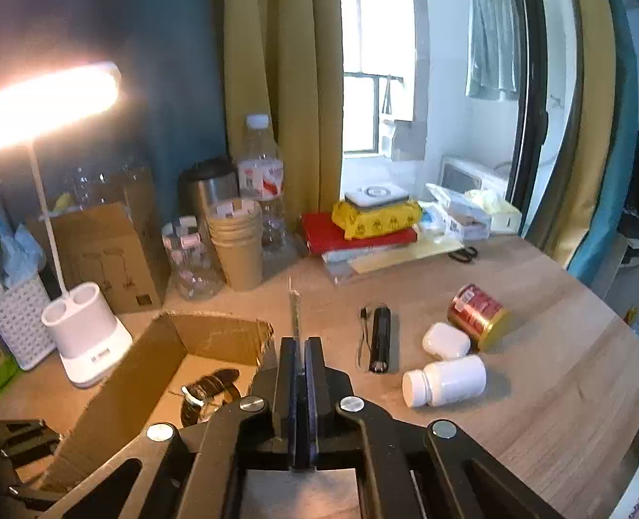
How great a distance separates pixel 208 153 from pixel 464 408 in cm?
47.2

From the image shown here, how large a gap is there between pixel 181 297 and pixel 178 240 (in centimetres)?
9.8

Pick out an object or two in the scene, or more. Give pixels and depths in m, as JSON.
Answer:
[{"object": "black flashlight", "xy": [380, 340], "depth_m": 0.310}, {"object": "red-gold can", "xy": [476, 316], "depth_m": 0.292}, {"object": "white earbud case", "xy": [446, 341], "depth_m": 0.299}, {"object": "white pill bottle", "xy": [445, 381], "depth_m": 0.233}]

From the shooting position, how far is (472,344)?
30.8cm

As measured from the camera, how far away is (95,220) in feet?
0.889

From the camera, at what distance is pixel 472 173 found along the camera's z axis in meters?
2.014

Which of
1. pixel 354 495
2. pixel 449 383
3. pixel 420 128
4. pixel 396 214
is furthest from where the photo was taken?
pixel 420 128

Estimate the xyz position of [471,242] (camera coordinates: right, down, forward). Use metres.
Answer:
(0.285, -0.034, 0.507)

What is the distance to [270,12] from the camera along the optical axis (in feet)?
1.075

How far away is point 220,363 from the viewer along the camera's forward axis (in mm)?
295

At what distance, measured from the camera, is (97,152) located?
0.319 metres

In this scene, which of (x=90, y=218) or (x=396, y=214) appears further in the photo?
(x=396, y=214)

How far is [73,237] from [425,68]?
2.401 metres

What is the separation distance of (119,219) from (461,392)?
0.400 m

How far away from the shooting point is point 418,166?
2.267 meters

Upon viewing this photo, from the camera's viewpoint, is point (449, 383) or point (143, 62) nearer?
point (449, 383)

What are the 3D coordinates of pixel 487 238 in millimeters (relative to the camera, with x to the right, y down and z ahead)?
(330, -43, 517)

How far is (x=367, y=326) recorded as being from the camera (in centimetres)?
35.1
